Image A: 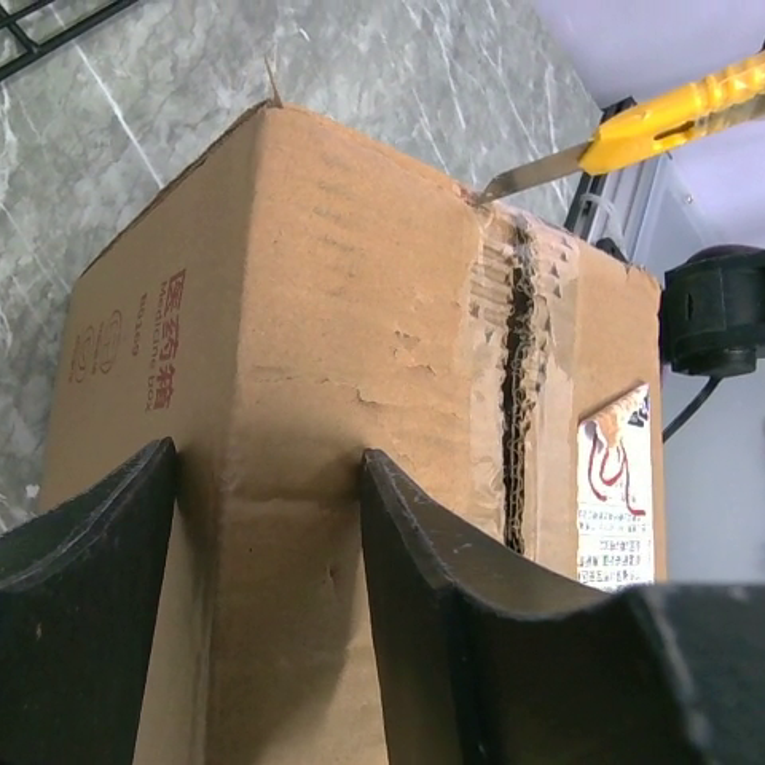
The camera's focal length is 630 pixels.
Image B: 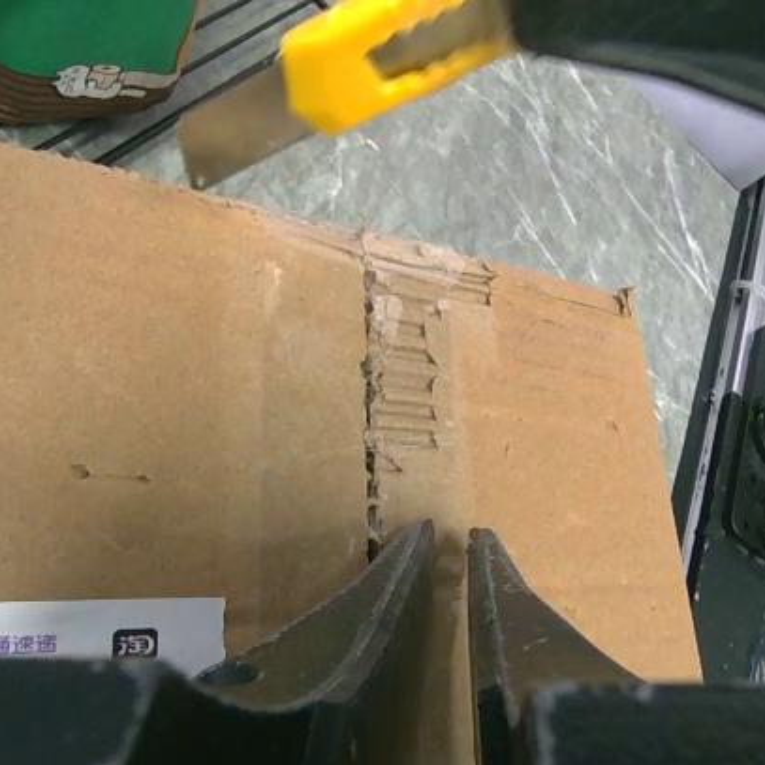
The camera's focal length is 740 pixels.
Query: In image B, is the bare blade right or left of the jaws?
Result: Left
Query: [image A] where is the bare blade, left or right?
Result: Right
